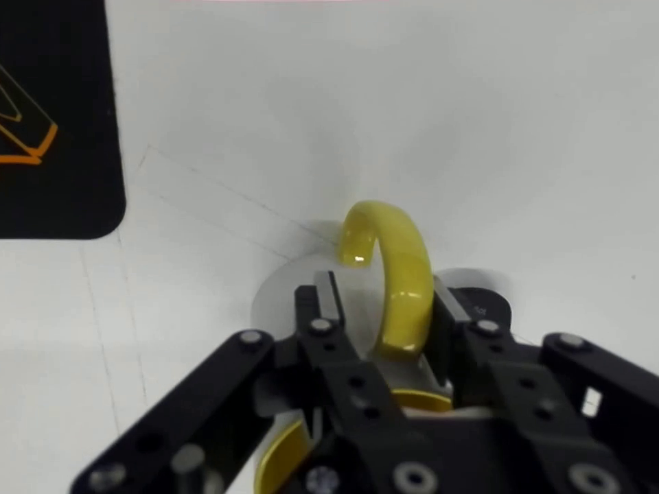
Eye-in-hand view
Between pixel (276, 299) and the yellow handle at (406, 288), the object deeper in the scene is pixel (276, 299).
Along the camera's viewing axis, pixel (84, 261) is 207 mm out.
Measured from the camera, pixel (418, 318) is 148 mm away.
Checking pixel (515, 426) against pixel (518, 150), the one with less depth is pixel (515, 426).
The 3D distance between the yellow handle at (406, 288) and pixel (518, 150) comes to 110 mm.
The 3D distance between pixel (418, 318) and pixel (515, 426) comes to 64 mm.
